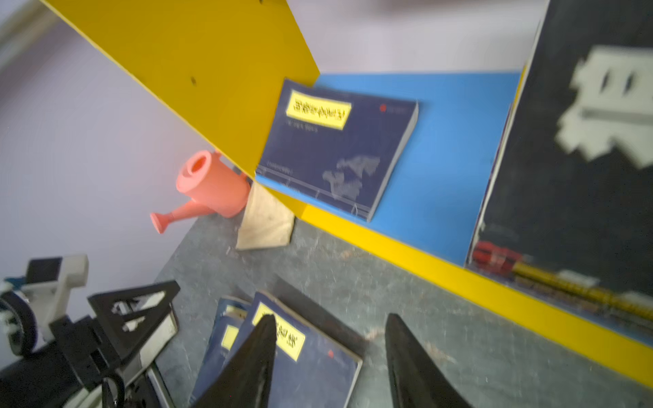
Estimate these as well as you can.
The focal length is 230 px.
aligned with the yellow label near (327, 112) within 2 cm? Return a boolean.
False

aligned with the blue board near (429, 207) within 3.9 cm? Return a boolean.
False

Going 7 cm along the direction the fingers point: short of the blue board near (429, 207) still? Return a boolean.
True

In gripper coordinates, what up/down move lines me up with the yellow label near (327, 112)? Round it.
Up by 5 cm

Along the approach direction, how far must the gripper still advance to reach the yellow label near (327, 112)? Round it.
24 cm

